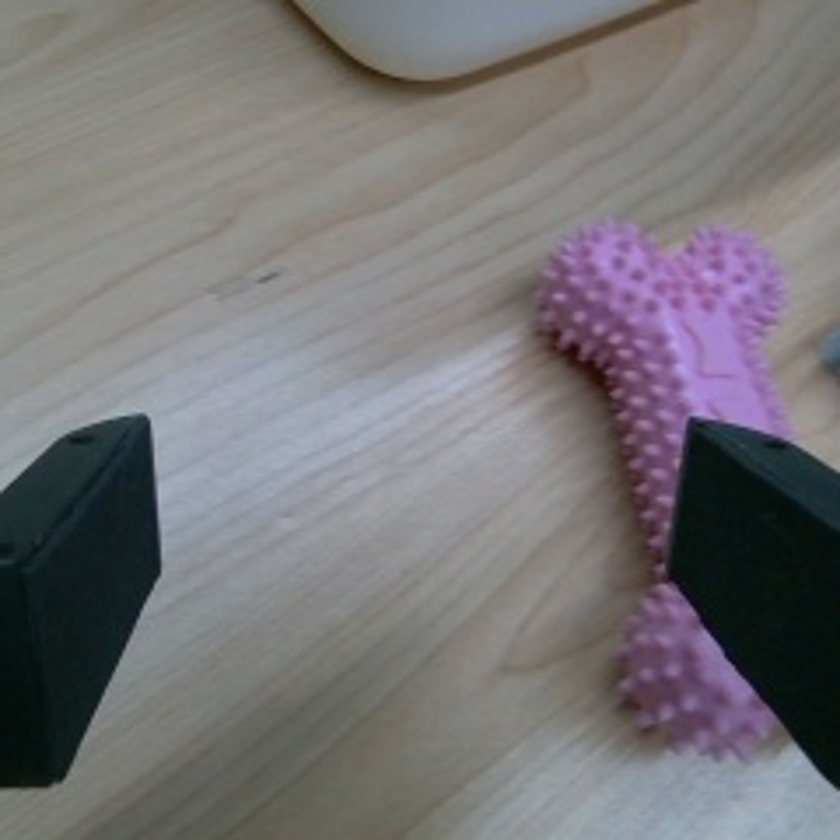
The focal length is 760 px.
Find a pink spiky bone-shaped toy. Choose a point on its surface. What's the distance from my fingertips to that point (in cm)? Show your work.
Where the fingertips would meet: pixel (408, 471), depth ≈ 11.4 cm
Pink spiky bone-shaped toy: pixel (659, 316), depth ≈ 16.7 cm
Forward = object depth - fingertip depth = 16.7 - 11.4 = 5.3 cm
Right of the fingertips ≈ 6.0 cm
Down from the fingertips ≈ -3.0 cm
Distance = √(forward² + right² + down²) = √(5.3² + 6.0² + (-3.0)²) = 8.5 cm
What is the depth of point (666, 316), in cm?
16.7
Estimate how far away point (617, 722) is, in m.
0.15
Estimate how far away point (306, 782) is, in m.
0.14
